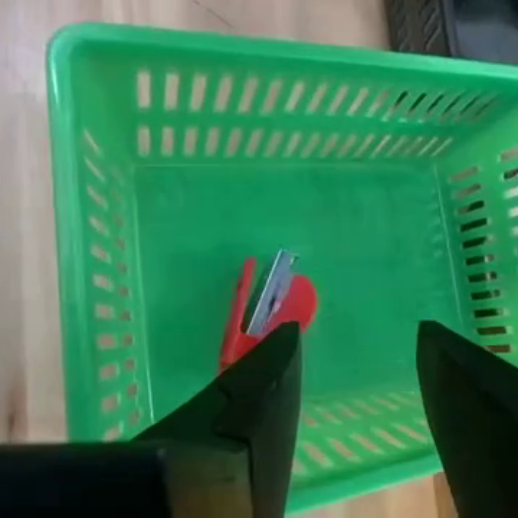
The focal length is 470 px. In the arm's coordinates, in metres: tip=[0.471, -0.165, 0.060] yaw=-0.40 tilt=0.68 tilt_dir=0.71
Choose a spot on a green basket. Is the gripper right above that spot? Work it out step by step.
Green basket: at (82, 259)
Going straight down, the gripper lands at: (294, 350)
Gap right in the image ~ -0.062 m
Gap up in the image ~ 0.014 m
Image right, in the arm's axes = (cos(yaw), sin(yaw)) = (cos(-0.40), sin(-0.40)) = (0.921, -0.389)
Image up, in the arm's axes = (-sin(yaw), cos(yaw)) = (0.389, 0.921)
Move = gap right * image right + gap up * image up = -0.062 * (0.921, -0.389) + 0.014 * (0.389, 0.921) = (-0.052, 0.037) m
New position = tip + move = (0.471, -0.165) + (-0.052, 0.037) = (0.419, -0.128) m
Distance to move = sqrt((-0.052)**2 + 0.037**2) = 0.064 m
Lined up (within 0.02 m)? 0.064 >= 0.02, so no
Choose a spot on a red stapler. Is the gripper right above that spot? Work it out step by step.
Red stapler: at (262, 311)
Going straight down, the gripper lands at: (294, 350)
Gap right in the image ~ -0.015 m
Gap up in the image ~ 0.011 m
Image right, in the arm's axes = (cos(yaw), sin(yaw)) = (cos(-0.40), sin(-0.40)) = (0.921, -0.389)
Image up, in the arm's axes = (-sin(yaw), cos(yaw)) = (0.389, 0.921)
Move = gap right * image right + gap up * image up = -0.015 * (0.921, -0.389) + 0.011 * (0.389, 0.921) = (-0.010, 0.016) m
New position = tip + move = (0.471, -0.165) + (-0.010, 0.016) = (0.461, -0.149) m
Distance to move = sqrt((-0.010)**2 + 0.016**2) = 0.019 m
Lined up (within 0.02 m)? 0.019 < 0.02, so yes
